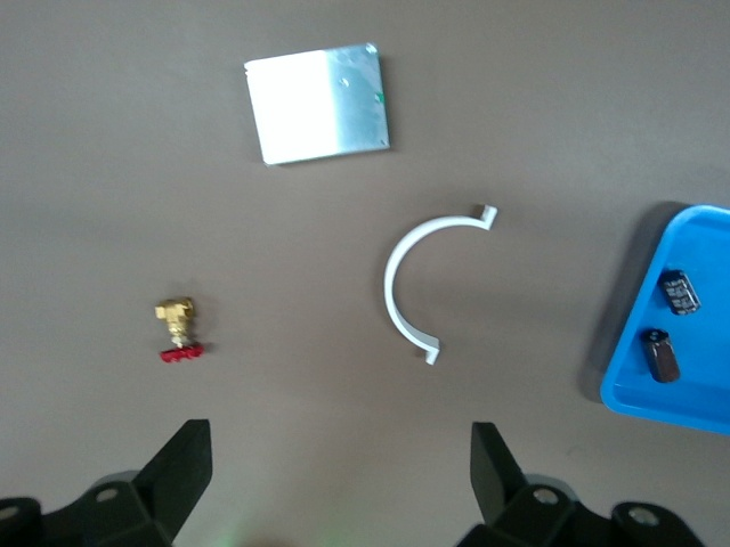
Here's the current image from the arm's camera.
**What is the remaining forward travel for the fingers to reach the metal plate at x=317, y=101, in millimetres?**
The metal plate at x=317, y=101: 296 millimetres.

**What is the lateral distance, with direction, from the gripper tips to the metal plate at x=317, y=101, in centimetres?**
Roughly 4 centimetres to the left.

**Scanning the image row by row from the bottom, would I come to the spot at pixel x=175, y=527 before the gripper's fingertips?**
Yes.

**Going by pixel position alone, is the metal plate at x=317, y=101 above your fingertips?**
Yes.

